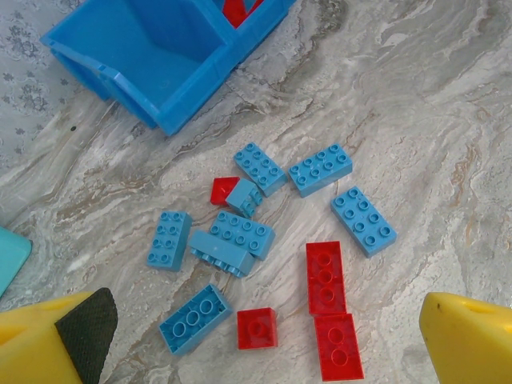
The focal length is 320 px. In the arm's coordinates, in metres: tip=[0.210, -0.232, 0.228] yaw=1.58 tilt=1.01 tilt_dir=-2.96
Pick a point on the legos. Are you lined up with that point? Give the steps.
Legos: at (321, 169)
Where the gripper would land, going straight down: (329, 353)
Error right in the picture ~ 0.011 m, after correcting for the viewing angle (in raw pixels, the point is left of the landing spot)
Error up in the picture ~ 0.176 m
Picture right, in the arm's axes = (cos(yaw), sin(yaw)) = (cos(1.58), sin(1.58)) = (-0.009, 1.000)
Picture up, in the arm's axes = (-sin(yaw), cos(yaw)) = (-1.000, -0.009)
Move = error right * picture right + error up * picture up = 0.011 * (-0.009, 1.000) + 0.176 * (-1.000, -0.009) = (-0.176, 0.009) m
New position = tip + move = (0.210, -0.232) + (-0.176, 0.009) = (0.034, -0.223) m
Distance to move = sqrt((-0.176)**2 + 0.009**2) = 0.176 m
Lined up (within 0.02 m)? 0.176 >= 0.02, so no
